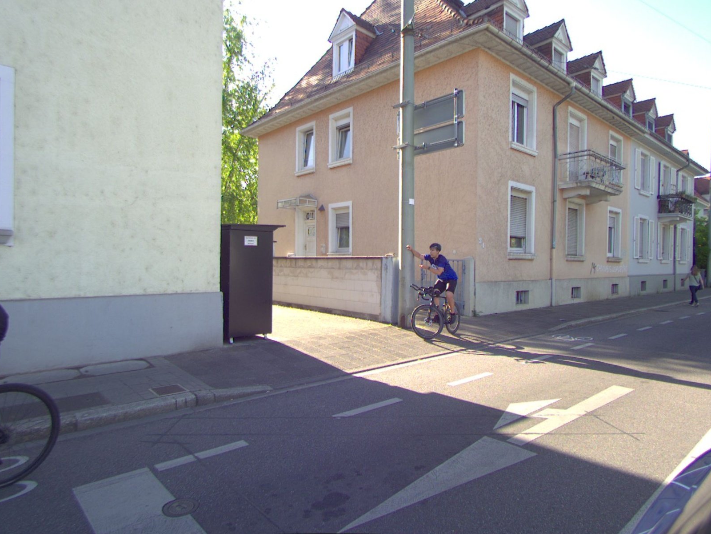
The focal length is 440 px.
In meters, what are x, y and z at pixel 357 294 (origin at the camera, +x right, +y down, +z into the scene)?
(0.03, 0.66, 10.82)

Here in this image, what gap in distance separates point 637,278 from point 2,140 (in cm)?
2414

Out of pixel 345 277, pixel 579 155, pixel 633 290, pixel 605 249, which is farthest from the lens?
pixel 633 290

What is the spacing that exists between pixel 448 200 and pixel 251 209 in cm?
1880

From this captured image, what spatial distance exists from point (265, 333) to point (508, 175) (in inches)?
358

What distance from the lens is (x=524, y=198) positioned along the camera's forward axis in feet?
47.5

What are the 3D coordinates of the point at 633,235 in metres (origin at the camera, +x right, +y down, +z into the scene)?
(12.90, -1.43, 21.27)

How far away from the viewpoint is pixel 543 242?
1496cm

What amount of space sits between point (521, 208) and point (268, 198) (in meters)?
11.0

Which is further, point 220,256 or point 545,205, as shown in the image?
point 545,205

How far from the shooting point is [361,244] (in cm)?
1565

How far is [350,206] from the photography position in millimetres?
16041

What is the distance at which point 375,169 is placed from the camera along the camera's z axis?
15057 mm

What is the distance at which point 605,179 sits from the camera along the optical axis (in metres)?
18.5

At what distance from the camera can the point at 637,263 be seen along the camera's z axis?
854 inches

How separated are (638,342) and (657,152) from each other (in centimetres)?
1893

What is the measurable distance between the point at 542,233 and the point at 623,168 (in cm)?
843

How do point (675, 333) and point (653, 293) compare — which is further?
point (653, 293)

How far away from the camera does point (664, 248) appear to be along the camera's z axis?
24517 millimetres

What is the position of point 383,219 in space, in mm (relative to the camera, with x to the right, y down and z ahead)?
(924, -1520, 14858)

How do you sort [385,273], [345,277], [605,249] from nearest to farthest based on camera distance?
1. [385,273]
2. [345,277]
3. [605,249]

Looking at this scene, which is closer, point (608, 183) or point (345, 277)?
point (345, 277)

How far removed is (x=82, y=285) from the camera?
226 inches
